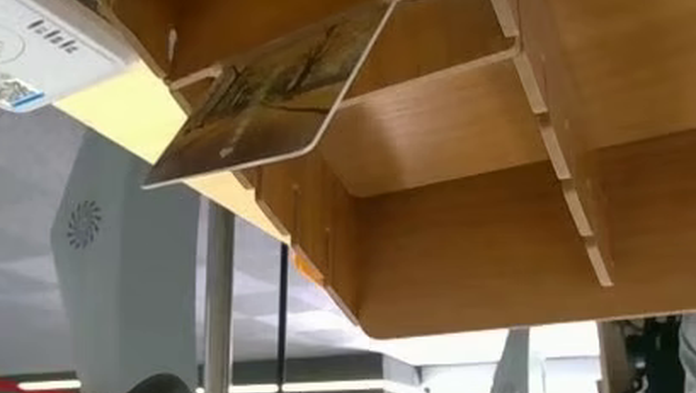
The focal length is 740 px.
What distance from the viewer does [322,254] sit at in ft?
0.923

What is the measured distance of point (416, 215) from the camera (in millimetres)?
306

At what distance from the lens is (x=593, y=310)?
26.1cm

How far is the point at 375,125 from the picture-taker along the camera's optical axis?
0.285 m

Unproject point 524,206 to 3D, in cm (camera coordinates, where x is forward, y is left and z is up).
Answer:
(28.9, -6.5, -0.5)

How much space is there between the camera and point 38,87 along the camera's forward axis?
31.8 cm

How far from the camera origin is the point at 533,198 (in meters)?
0.289

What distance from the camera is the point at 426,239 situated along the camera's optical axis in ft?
0.983

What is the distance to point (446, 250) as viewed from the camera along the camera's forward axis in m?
0.294

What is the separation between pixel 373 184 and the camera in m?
0.311
